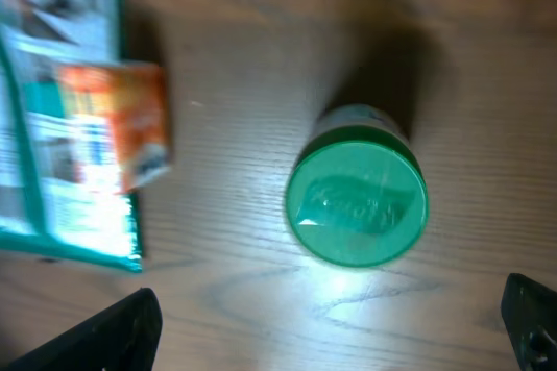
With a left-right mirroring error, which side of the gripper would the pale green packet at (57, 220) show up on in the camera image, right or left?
right

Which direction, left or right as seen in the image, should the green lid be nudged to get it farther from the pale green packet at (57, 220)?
right

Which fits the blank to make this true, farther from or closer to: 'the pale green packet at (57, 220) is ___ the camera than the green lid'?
farther from

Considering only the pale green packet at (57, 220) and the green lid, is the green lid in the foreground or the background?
the foreground

